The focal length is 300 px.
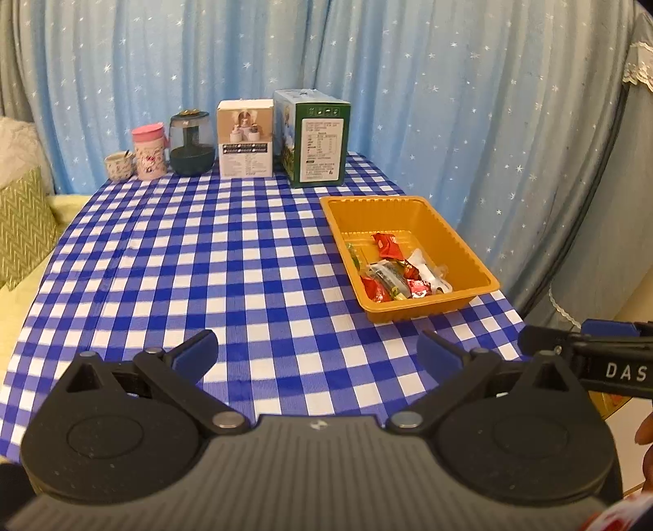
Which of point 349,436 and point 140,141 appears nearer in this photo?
point 349,436

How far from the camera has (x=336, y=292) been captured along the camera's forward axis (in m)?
0.441

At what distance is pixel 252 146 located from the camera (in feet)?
2.237

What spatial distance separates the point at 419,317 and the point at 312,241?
230mm

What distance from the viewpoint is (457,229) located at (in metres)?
1.204

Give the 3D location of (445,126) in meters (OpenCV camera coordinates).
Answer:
(0.431, -0.447, 0.897)

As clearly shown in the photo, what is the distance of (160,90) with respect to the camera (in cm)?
82.9

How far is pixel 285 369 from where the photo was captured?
333 millimetres

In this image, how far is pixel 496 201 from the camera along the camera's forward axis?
1.018m

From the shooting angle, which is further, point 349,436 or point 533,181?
point 533,181

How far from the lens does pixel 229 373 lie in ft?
1.053

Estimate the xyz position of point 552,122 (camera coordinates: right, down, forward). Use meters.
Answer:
(0.852, -0.493, 0.780)

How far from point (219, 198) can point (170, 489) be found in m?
0.648

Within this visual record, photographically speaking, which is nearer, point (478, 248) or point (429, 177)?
point (429, 177)

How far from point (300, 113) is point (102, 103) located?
86.0cm

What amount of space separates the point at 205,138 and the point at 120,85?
0.548 m

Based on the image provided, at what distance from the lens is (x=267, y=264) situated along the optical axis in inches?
18.84

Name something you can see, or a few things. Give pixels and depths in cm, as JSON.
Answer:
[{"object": "orange tray", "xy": [469, 261], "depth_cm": 42.8}, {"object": "pink cup", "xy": [148, 152], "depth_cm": 66.6}, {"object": "red packet", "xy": [388, 245], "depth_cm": 50.3}, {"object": "small cup", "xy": [118, 167], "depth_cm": 66.3}, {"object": "green box", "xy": [316, 138], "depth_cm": 62.8}, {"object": "dark jar", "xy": [191, 143], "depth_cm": 70.3}]
